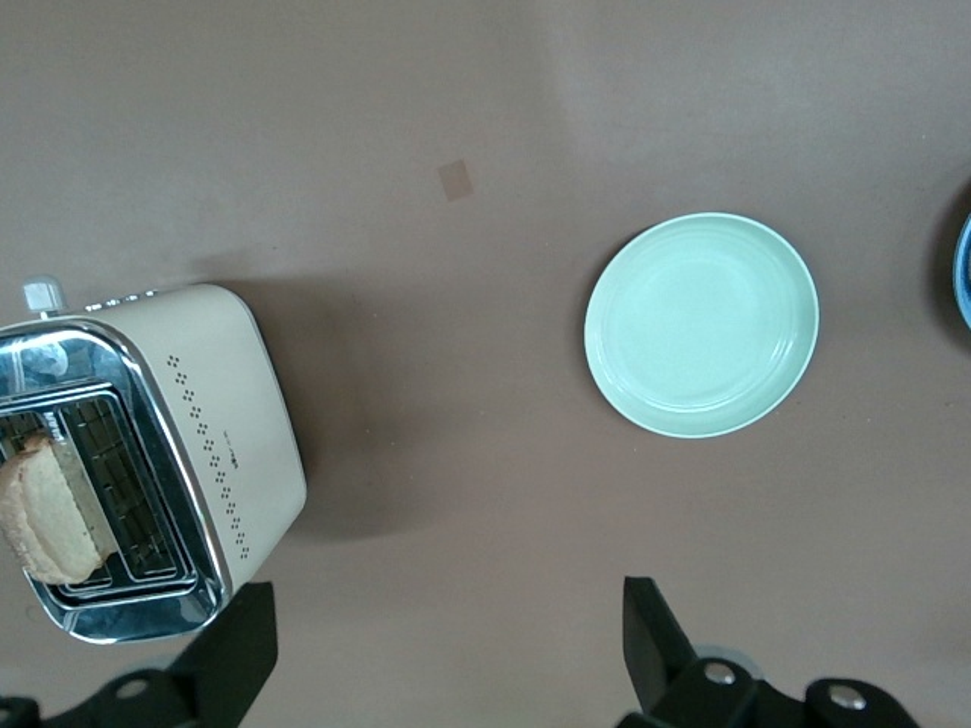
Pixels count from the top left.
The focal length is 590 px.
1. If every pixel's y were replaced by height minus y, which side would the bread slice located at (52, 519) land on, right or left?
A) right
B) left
B
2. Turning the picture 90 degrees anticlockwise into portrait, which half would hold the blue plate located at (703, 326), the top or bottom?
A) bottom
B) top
B
